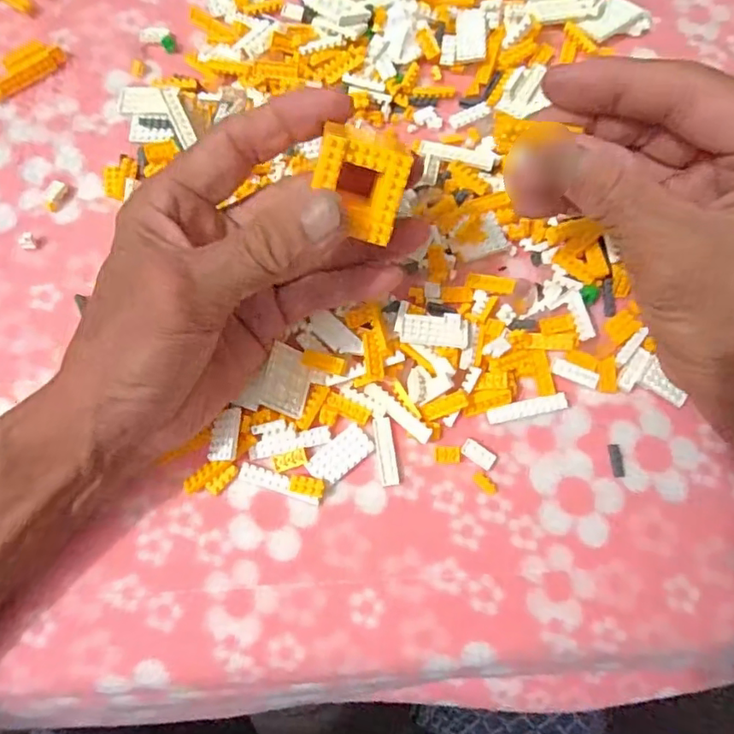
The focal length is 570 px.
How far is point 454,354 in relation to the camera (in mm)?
281

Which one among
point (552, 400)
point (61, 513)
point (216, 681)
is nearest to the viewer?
point (61, 513)

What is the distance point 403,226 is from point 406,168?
0.10 metres

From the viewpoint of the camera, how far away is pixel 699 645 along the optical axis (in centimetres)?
26.9

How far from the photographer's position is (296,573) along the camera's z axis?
26.0 cm

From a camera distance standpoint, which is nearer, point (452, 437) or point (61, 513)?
point (61, 513)

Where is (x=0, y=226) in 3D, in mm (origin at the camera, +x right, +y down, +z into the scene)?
(-192, -74, 295)

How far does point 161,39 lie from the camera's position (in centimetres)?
32.9

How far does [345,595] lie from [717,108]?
0.23 metres

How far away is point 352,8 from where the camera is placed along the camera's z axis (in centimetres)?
32.3

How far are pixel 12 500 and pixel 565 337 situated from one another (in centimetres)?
25.3

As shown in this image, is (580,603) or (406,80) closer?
(580,603)

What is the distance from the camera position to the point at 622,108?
20.3 cm

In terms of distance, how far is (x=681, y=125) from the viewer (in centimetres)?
19.8

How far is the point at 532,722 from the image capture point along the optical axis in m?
0.40

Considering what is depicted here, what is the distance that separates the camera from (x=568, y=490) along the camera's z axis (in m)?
0.28

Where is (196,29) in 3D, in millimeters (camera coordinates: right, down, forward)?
(-99, -197, 335)

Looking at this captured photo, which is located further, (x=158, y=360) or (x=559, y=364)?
(x=559, y=364)

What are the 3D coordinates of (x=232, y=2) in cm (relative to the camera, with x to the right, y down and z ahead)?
(-7.7, -20.9, 33.1)

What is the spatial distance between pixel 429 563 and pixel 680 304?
5.97 inches

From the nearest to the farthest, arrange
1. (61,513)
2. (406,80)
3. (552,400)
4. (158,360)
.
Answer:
1. (158,360)
2. (61,513)
3. (552,400)
4. (406,80)

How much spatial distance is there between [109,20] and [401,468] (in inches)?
12.10

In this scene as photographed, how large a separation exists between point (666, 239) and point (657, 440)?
12.6 centimetres
